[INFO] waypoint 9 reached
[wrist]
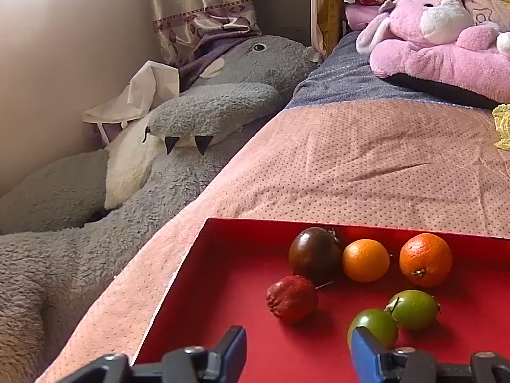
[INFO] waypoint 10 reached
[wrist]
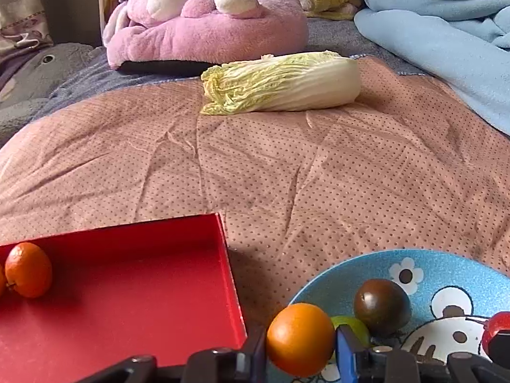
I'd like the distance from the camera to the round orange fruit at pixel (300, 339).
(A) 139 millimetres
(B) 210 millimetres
A
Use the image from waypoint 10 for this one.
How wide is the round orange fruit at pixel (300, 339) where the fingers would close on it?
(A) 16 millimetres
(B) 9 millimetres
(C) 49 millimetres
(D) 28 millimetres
D
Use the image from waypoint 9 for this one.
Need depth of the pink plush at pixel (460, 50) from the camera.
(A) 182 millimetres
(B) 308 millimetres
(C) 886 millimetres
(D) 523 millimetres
D
